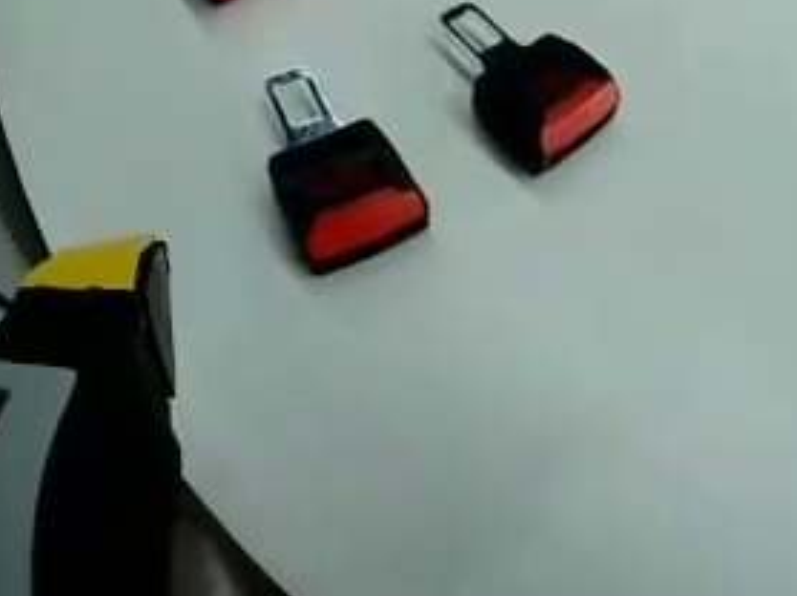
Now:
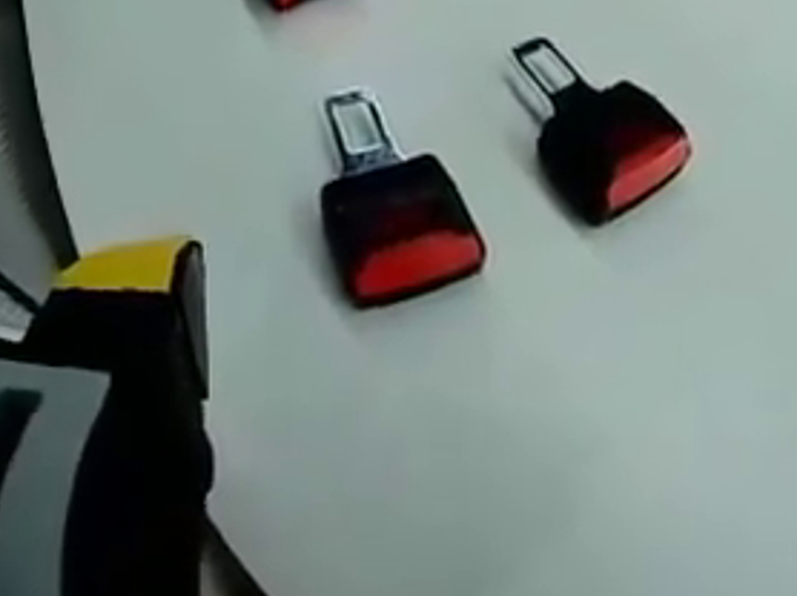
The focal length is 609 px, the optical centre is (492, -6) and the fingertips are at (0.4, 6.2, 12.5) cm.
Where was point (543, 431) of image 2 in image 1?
[505, 378]
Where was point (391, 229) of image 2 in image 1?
[337, 193]
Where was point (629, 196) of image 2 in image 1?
[563, 142]
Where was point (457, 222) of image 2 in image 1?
[398, 180]
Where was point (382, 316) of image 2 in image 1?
[338, 278]
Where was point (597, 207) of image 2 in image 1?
[535, 156]
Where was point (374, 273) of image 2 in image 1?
[325, 237]
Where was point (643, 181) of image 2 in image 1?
[576, 127]
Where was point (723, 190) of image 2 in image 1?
[658, 130]
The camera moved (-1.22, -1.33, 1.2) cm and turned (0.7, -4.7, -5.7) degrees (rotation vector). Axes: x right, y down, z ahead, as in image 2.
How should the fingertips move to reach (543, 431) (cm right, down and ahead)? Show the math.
Same point in image 1: (505, 378)
Lens distortion: too large to triangulate
Estimated depth ≈ 17.7 cm
Right of the camera ≈ 1.8 cm
Down from the camera ≈ 15.7 cm
From the fingertips = (right, down, depth) - fingertips = (1.8, 15.7, 17.7) - (0.4, 6.2, 12.5) = (1.4, 9.5, 5.2) cm
Would closing now pinch that exact spot? no
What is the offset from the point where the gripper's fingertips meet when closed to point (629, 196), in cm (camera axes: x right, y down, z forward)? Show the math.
Same point in image 1: (563, 142)
Lens distortion: too large to triangulate
Estimated depth ≈ 23.6 cm
Right of the camera ≈ 5.6 cm
Down from the camera ≈ 8.3 cm
From the fingertips = (right, down, depth) - fingertips = (5.6, 8.3, 23.6) - (0.4, 6.2, 12.5) = (5.2, 2.1, 11.1) cm
Would closing now pinch that exact spot? no
